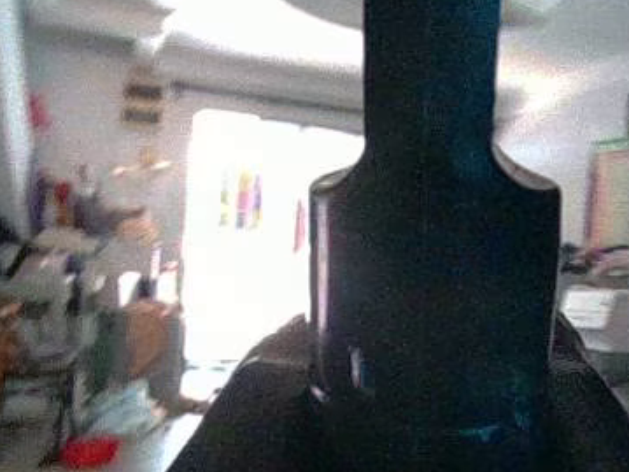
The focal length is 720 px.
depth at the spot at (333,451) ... 2.4 in
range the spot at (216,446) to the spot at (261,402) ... 0.2 in
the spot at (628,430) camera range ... 2.5 in
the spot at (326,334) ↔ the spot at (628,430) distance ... 1.1 in
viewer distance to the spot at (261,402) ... 2.6 in
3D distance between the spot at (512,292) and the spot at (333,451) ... 0.8 in
